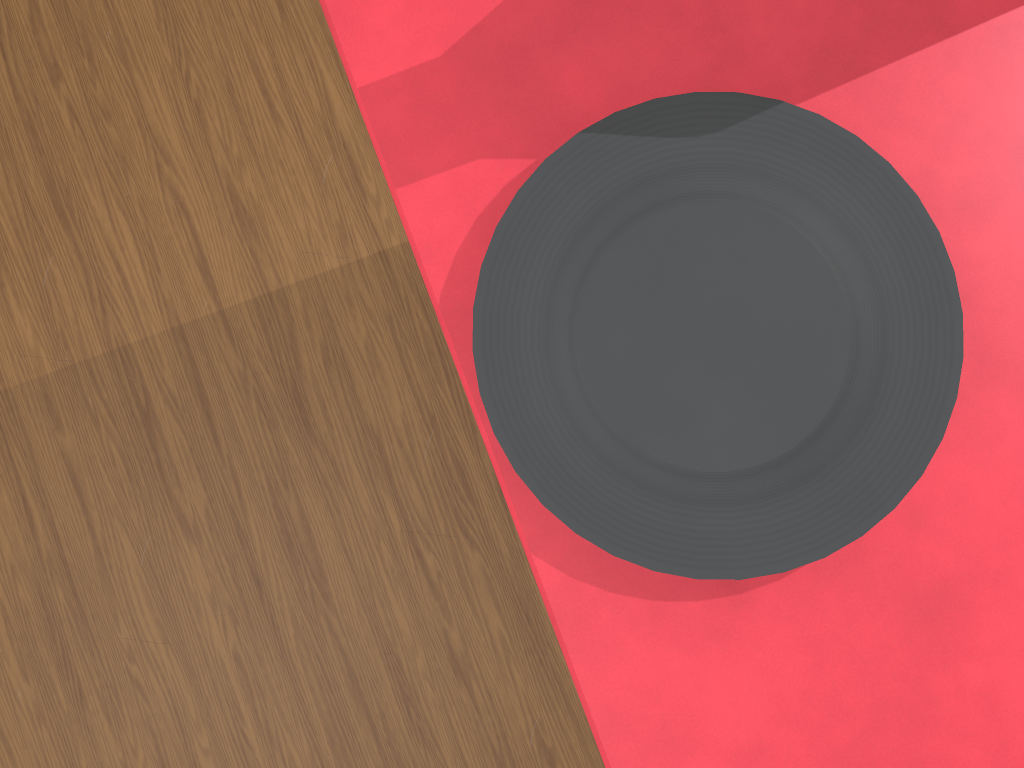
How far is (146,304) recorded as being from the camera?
1.330 m

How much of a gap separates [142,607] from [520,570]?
1.236ft

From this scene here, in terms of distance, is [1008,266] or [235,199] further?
[235,199]

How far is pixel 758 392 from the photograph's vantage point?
494mm

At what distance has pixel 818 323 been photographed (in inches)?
19.56

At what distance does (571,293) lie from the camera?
0.495 meters

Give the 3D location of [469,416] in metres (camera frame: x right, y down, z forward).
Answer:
(-0.043, 0.033, 1.322)

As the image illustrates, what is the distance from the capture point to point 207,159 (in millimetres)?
1343

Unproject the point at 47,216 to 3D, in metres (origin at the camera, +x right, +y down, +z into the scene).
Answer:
(-0.473, -0.170, 1.337)

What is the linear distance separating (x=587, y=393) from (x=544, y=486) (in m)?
0.040

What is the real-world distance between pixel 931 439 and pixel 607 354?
4.84 inches

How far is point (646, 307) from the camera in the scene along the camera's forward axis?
0.497m

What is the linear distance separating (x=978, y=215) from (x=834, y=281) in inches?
2.48

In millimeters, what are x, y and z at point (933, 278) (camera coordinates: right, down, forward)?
(157, -39, 489)

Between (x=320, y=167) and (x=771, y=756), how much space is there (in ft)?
3.195

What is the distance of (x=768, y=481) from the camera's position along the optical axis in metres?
0.488

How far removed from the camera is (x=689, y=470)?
0.491m

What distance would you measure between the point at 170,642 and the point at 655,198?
0.951 meters

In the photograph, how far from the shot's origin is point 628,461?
48.9 cm
